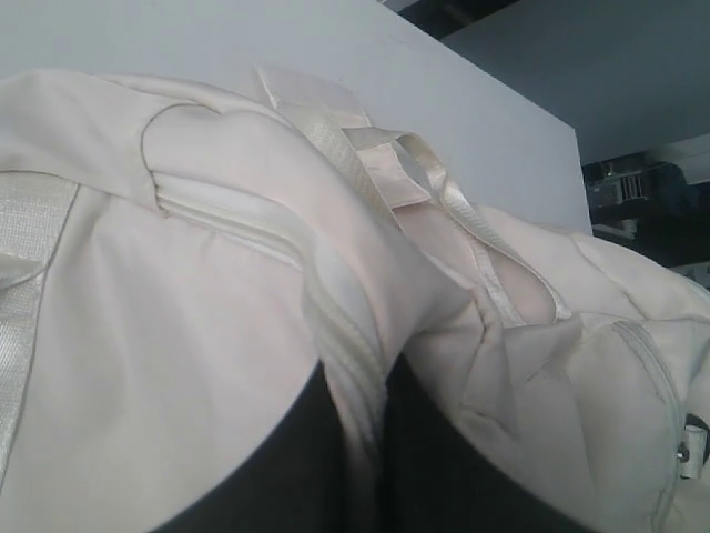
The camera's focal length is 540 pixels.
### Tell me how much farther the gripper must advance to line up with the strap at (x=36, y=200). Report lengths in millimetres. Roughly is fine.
99 mm

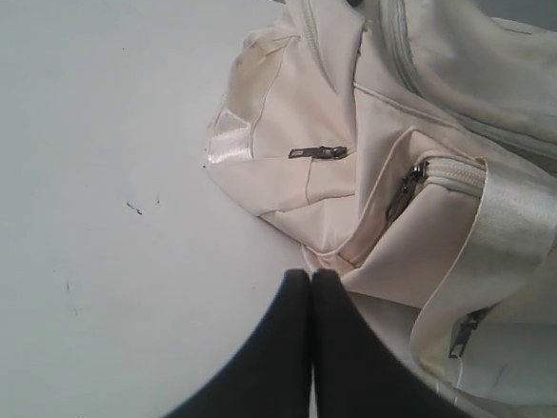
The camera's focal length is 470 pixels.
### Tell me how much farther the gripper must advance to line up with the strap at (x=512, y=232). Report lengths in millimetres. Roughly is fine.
88 mm

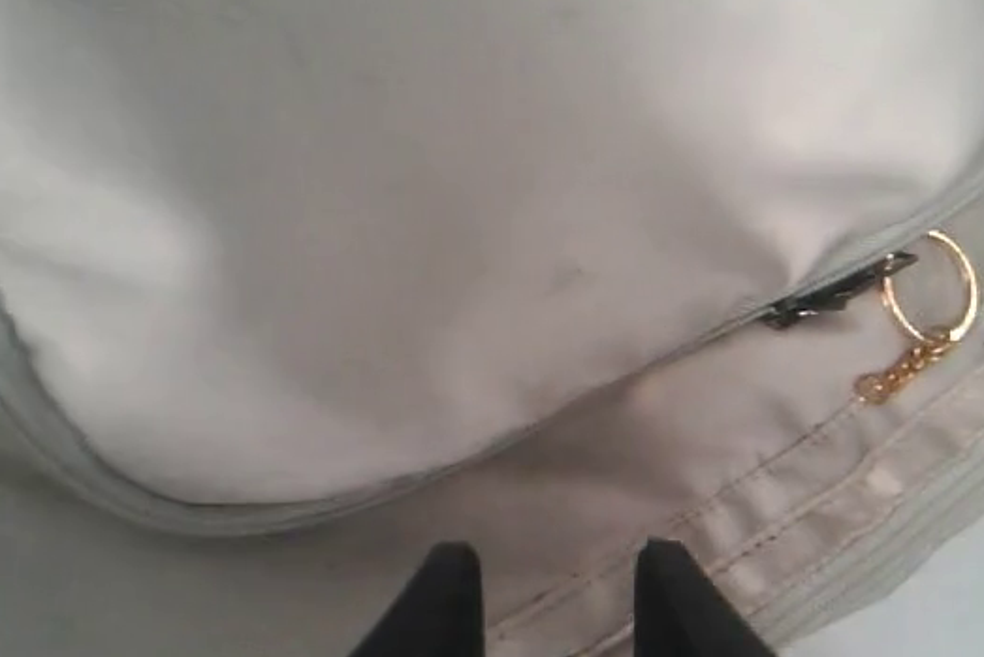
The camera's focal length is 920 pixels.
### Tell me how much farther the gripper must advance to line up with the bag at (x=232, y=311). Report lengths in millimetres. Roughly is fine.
51 mm

